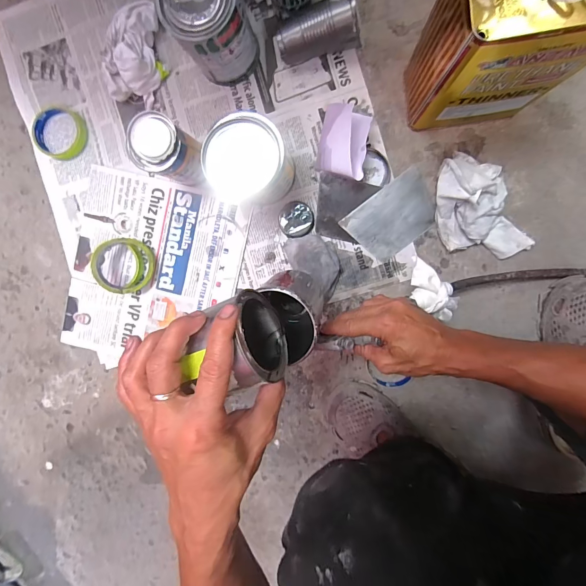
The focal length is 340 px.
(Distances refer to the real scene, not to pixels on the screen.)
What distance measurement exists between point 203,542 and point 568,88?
28.55 inches

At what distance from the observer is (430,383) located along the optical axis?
57.4 centimetres

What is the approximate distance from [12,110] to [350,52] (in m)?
0.583

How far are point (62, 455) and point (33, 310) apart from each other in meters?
0.270

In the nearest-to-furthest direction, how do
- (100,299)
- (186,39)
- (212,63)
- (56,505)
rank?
(186,39) → (212,63) → (100,299) → (56,505)

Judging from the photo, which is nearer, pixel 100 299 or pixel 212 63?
pixel 212 63

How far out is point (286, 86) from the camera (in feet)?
1.686

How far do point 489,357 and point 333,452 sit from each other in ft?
1.201

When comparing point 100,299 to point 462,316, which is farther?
point 100,299

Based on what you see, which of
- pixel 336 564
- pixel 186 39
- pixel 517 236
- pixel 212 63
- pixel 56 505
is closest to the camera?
pixel 336 564

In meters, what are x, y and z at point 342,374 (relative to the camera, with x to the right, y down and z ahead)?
(0.085, 0.133, 0.591)

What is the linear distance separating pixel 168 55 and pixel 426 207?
1.615ft

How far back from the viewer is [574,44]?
283mm

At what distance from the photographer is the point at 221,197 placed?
21.80 inches

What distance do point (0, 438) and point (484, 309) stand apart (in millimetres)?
903

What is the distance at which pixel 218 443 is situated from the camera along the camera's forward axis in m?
0.234

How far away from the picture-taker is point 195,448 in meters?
0.228

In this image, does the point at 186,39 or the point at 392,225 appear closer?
the point at 186,39

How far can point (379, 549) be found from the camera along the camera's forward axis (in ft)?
0.708

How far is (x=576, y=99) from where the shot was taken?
1.573 feet

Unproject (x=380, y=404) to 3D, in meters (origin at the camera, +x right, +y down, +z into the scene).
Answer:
(0.139, 0.172, 0.553)

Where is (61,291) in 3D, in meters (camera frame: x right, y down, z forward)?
(-0.407, -0.006, 0.614)

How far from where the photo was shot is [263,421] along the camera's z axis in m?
0.265
